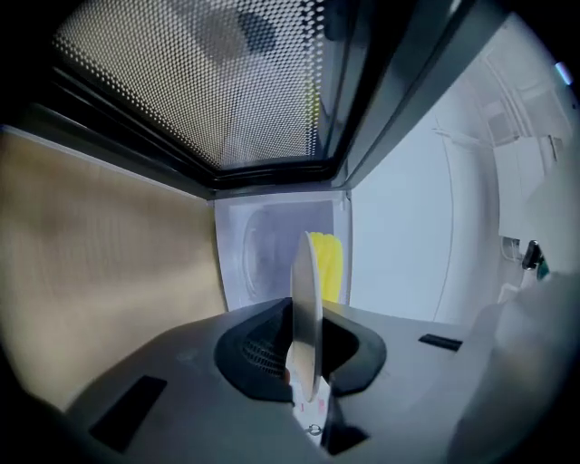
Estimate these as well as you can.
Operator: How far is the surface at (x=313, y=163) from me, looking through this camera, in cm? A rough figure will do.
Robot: 14cm
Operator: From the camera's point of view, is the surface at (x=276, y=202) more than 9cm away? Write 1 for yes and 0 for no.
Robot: 1
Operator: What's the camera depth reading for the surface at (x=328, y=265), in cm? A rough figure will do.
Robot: 13cm
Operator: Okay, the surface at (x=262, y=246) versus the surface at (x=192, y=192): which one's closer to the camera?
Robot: The surface at (x=192, y=192)
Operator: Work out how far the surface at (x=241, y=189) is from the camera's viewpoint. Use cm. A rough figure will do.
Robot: 17cm
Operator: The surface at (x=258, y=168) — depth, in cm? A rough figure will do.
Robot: 14cm
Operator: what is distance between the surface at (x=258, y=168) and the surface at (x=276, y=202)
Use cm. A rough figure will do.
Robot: 8cm
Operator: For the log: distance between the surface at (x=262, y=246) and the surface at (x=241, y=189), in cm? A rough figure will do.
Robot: 11cm
